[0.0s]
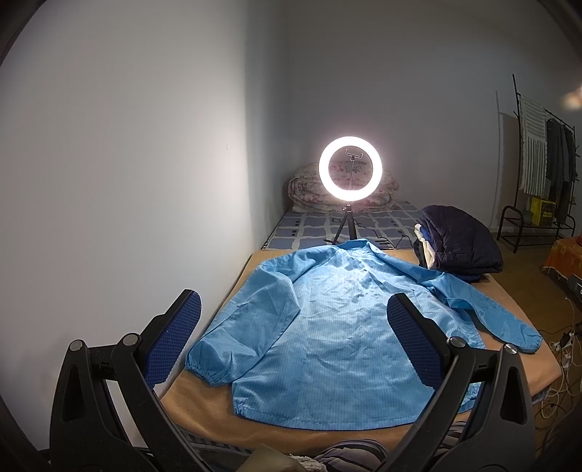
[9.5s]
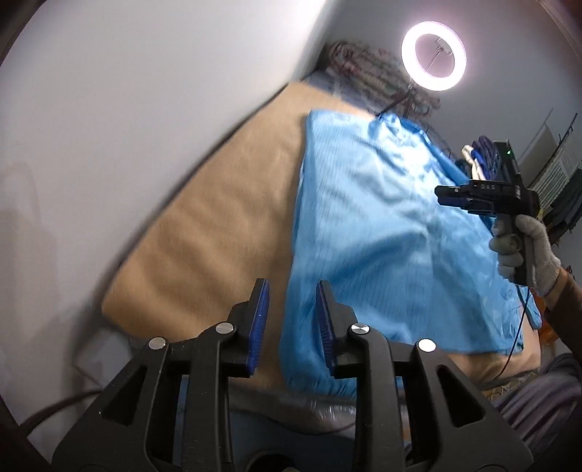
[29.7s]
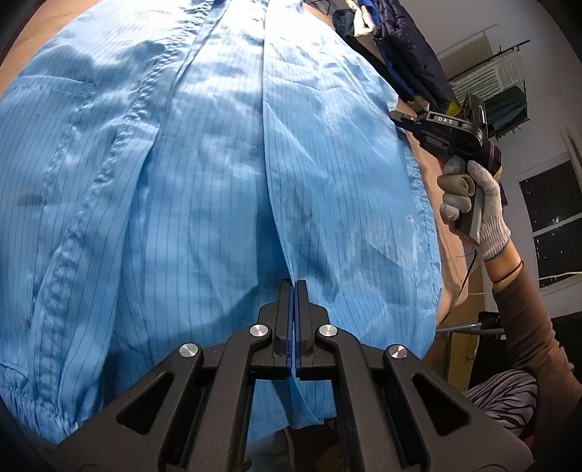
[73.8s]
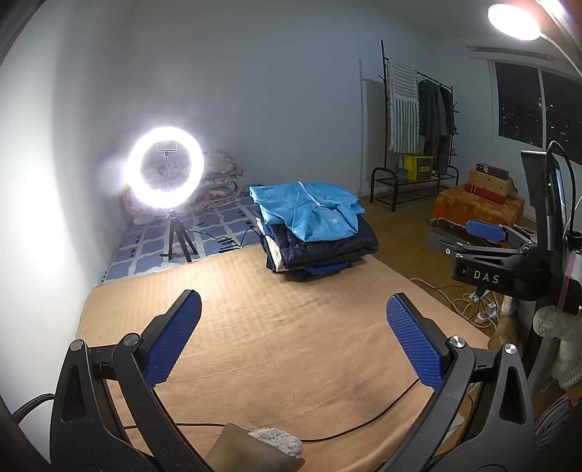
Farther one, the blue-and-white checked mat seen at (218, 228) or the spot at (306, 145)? the spot at (306, 145)
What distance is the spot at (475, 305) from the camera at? 0.791 metres
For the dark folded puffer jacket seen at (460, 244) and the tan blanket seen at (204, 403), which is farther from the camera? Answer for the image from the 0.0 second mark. the dark folded puffer jacket
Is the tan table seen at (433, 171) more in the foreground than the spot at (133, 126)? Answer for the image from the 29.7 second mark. no
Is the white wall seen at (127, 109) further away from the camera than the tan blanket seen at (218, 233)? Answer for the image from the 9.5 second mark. no
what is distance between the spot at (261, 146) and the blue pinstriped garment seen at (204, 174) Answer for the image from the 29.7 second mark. 0.040 metres
